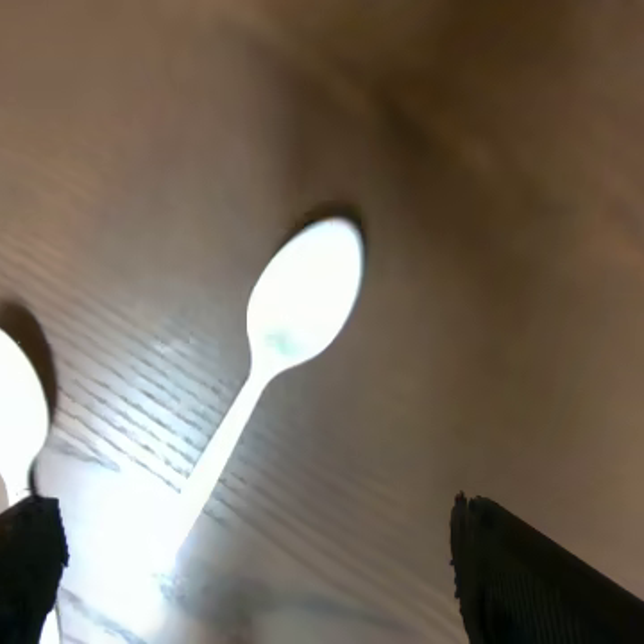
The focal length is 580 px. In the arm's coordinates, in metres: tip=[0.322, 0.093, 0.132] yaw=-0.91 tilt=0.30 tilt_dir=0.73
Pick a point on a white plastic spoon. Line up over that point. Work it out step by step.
White plastic spoon: pixel (301, 297)
Going straight down, the gripper lands at: (256, 352)
Offset right in the picture ≈ 0.018 m
Offset up in the picture ≈ 0.023 m
Picture right, in the arm's axes = (cos(yaw), sin(yaw)) = (cos(-0.91), sin(-0.91)) = (0.614, -0.790)
Picture up, in the arm's axes = (-sin(yaw), cos(yaw)) = (0.790, 0.614)
Move = offset right · picture right + offset up · picture up = 0.018 · (0.614, -0.790) + 0.023 · (0.790, 0.614) = (0.029, 0.000) m
New position = tip + move = (0.322, 0.093) + (0.029, 0.000) = (0.351, 0.093) m
Distance to move = √(0.029² + 0.000²) = 0.029 m
Lined up before moving (within 0.02 m)? 0.029 ≥ 0.02, so no
